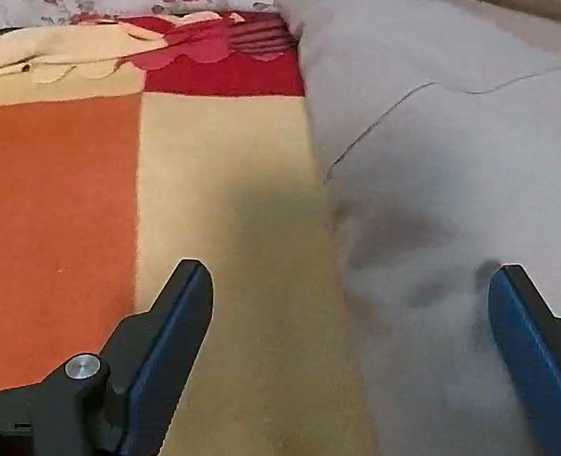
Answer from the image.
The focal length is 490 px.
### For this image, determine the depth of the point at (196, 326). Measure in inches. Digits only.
4.3

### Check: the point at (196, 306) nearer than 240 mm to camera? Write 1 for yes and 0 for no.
1

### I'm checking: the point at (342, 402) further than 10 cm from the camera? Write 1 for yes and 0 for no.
1

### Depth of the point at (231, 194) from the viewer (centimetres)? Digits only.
21.8

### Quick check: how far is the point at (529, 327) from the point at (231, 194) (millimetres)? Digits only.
152

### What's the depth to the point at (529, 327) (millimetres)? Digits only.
88

